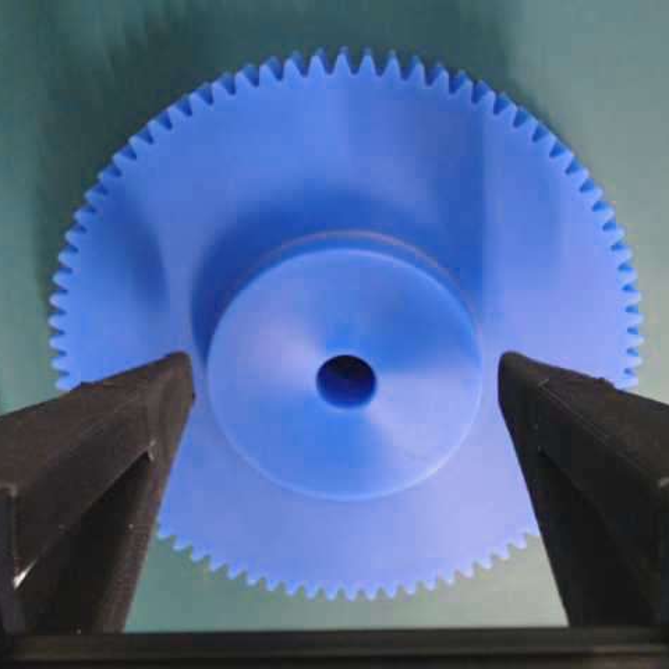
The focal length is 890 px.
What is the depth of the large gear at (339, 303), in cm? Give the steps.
Real span ≈ 13.0 cm
Endpoints: (195, 92), (508, 549)
Apparent span = sqrt((508 - 195)^2 + (549 - 92)^2) = 554 px
Depth = focal length * real span / apparent span = 890 * 13.0 / 554 = 20.9 cm
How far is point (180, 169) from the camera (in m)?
0.19
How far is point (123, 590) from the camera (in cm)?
13.0
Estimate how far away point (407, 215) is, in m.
0.19
